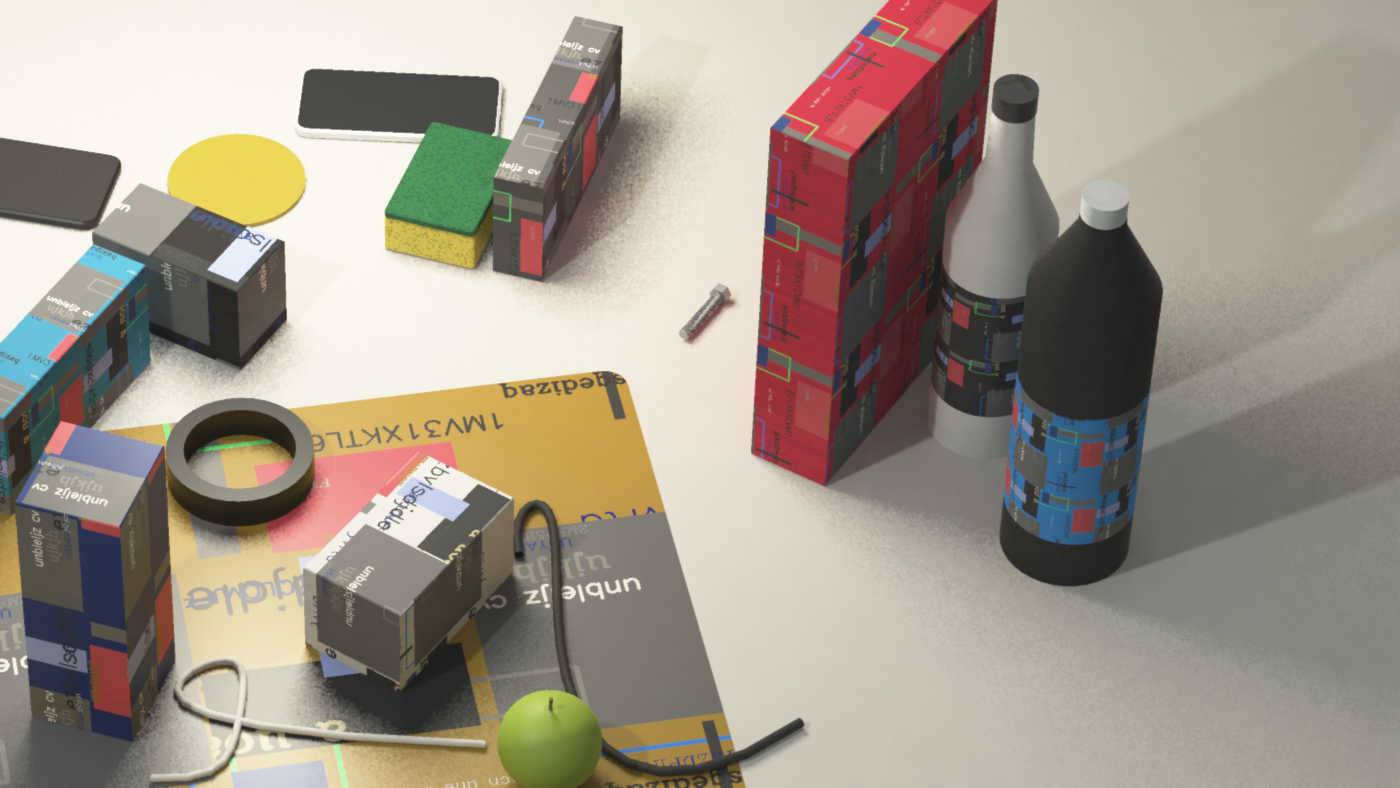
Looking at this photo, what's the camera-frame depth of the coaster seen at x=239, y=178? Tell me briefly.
The depth is 12.1 ft.
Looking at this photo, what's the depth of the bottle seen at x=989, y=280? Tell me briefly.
The depth is 11.1 ft.
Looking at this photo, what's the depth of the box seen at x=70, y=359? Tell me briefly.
The depth is 11.3 ft.
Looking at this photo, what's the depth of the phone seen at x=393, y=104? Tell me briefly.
The depth is 12.3 ft.
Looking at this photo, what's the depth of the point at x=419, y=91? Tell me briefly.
The depth is 12.3 ft.
